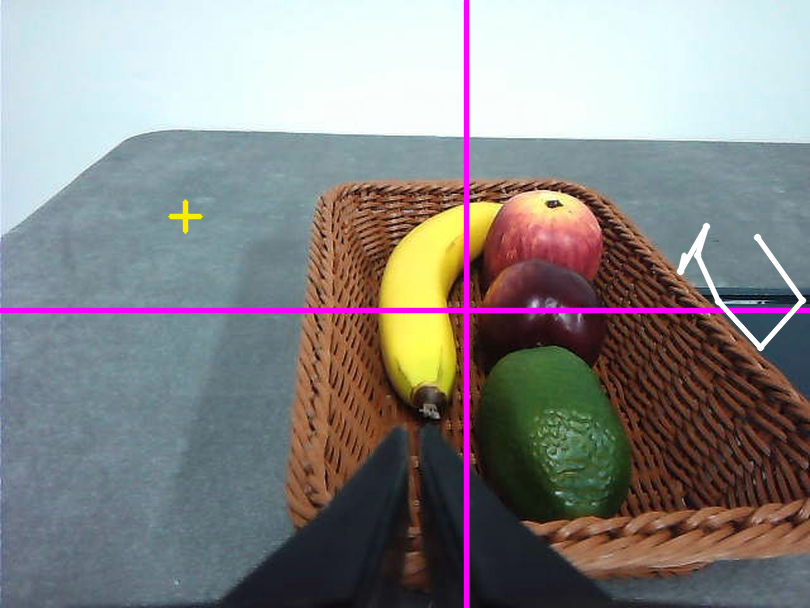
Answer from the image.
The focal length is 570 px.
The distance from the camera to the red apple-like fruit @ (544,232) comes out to 32.1 centimetres.
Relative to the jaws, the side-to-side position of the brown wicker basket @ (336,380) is 3.3 centimetres left.
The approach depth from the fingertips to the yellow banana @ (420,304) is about 16.8 centimetres.
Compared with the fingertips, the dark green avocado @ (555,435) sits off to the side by 5.0 centimetres right.
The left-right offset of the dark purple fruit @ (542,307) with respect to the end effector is 6.0 centimetres right.
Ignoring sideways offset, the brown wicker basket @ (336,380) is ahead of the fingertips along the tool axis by 10.4 centimetres.
